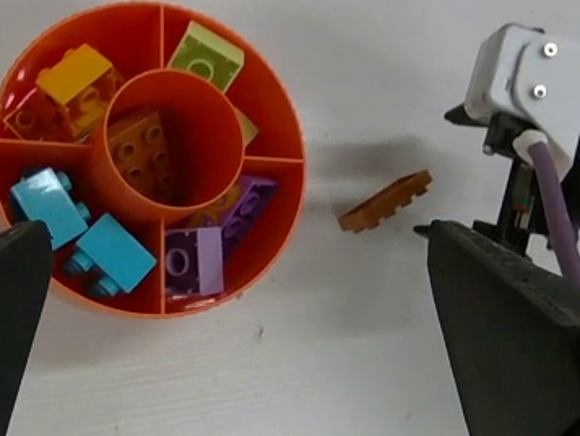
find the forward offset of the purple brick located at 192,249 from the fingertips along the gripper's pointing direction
0.075 metres.
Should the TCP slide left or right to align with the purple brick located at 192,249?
Left.
